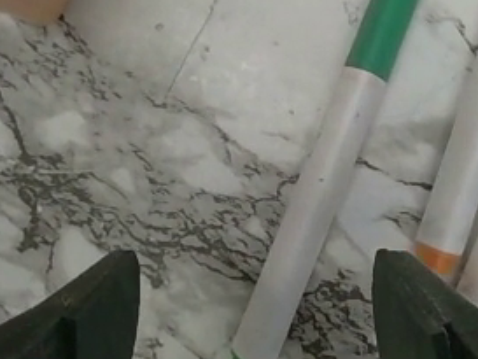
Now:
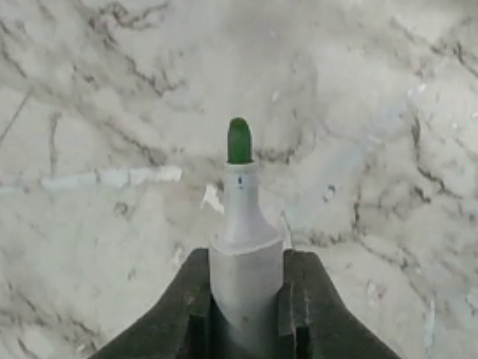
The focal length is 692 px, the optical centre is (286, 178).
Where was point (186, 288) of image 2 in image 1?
on the gripper
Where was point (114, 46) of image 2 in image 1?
out of view
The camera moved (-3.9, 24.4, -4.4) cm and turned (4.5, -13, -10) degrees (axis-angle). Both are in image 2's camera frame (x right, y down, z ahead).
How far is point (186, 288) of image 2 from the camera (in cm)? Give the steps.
Same point in image 1: it moves with the camera, so can't triangulate
Depth by eye ≈ 11.7 cm
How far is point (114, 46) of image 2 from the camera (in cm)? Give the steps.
Same point in image 1: out of view, so can't triangulate
Depth by eye ≈ 27.4 cm
